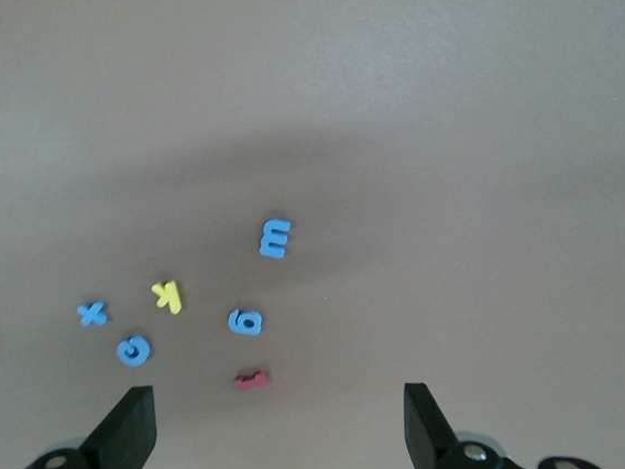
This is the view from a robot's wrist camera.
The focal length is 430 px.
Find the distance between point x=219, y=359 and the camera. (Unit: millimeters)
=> approximately 455 mm
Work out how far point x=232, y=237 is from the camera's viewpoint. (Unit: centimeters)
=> approximately 41.5 cm
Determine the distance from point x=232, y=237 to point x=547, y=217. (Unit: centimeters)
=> approximately 30.3 cm
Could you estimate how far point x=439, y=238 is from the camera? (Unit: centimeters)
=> approximately 41.4 cm
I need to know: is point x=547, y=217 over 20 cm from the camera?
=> yes
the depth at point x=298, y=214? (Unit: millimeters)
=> approximately 408 mm
